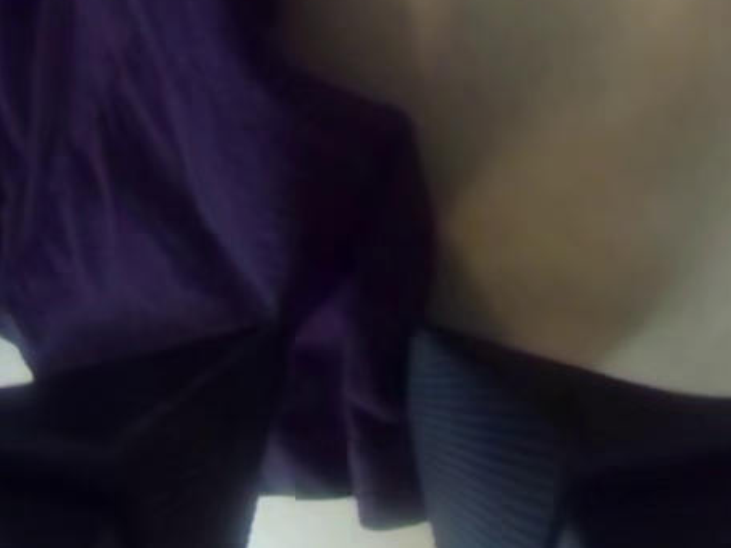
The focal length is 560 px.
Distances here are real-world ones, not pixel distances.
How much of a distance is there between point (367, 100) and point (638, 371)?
90 mm

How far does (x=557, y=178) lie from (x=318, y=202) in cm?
5.3

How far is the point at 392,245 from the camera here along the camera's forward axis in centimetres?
12.4

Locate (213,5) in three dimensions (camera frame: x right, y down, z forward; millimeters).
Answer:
(-38, -65, 121)

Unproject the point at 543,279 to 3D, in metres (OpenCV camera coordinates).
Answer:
(0.040, 0.002, 0.121)

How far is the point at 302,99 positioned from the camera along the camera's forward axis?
4.82 inches

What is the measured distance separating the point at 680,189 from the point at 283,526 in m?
0.16

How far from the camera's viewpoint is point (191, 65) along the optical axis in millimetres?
129

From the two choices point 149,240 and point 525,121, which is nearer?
point 525,121

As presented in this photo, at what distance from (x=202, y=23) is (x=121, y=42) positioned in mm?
38

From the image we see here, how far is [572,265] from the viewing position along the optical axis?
0.12 meters

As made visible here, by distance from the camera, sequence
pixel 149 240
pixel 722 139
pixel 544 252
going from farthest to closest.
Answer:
pixel 149 240 → pixel 544 252 → pixel 722 139

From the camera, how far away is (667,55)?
0.10 metres

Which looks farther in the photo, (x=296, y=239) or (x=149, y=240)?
(x=149, y=240)

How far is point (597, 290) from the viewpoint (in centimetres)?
11.7

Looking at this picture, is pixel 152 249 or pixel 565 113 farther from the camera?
pixel 152 249

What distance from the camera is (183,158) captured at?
141mm

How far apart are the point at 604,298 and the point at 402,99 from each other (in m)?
0.07

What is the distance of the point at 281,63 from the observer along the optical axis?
12.5 cm

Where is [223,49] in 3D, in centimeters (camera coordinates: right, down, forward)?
(-3.5, -5.4, 12.4)

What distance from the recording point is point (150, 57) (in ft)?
0.45

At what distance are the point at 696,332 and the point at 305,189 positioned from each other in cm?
9.5

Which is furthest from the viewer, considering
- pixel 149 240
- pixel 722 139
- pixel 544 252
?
pixel 149 240
